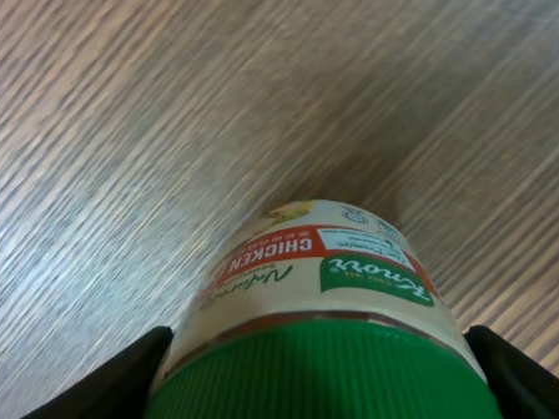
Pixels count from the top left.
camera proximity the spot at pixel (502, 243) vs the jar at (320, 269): the jar at (320, 269)
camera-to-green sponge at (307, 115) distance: not in frame
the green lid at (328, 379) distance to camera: 2.2 inches
